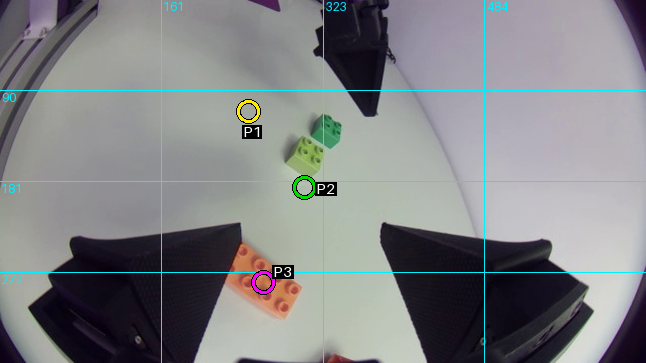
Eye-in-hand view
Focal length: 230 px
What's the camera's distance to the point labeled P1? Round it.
24 centimeters.
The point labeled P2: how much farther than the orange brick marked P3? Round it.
9 centimeters.
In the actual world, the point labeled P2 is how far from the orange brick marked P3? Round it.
11 centimeters.
